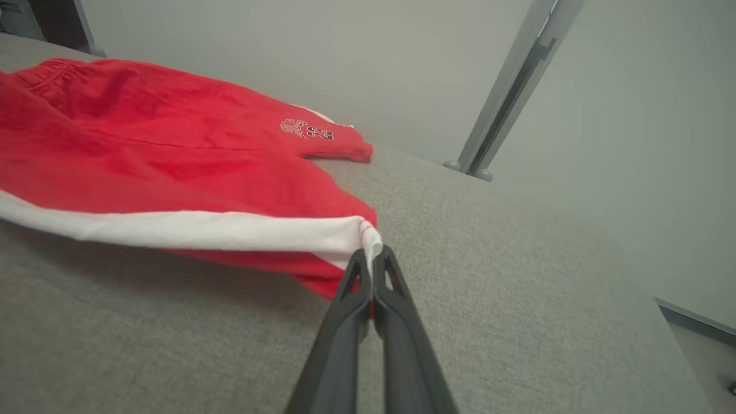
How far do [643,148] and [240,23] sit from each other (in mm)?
821

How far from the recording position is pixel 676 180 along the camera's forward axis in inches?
20.68

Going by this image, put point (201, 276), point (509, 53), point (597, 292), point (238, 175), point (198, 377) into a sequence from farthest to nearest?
point (509, 53), point (597, 292), point (238, 175), point (201, 276), point (198, 377)

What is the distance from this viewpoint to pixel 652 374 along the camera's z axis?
0.20m

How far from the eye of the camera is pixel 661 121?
18.71 inches

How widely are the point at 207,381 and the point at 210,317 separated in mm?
33

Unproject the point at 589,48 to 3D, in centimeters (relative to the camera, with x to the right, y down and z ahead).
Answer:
(36.0, -29.9, 44.8)

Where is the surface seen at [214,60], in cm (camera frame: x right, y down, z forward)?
(-34.8, -38.7, 63.5)

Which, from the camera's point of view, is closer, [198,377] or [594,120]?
[198,377]

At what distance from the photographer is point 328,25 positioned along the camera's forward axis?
530mm

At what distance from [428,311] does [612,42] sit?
1.818 feet

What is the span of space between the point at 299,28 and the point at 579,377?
2.192 feet

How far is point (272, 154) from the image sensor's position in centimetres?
23.5

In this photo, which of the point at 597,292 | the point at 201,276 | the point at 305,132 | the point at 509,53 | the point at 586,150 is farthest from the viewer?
the point at 586,150

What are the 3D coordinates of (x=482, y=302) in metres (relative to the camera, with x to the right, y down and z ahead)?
(0.081, 0.051, 0.204)

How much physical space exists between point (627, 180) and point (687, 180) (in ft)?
0.33

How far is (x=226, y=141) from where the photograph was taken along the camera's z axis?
0.24 meters

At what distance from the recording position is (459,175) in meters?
0.35

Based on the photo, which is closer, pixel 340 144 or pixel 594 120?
pixel 340 144

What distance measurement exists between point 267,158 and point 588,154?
0.61 meters

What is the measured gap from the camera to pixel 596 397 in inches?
6.82

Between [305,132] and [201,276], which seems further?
[305,132]

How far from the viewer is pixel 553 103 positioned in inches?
20.28
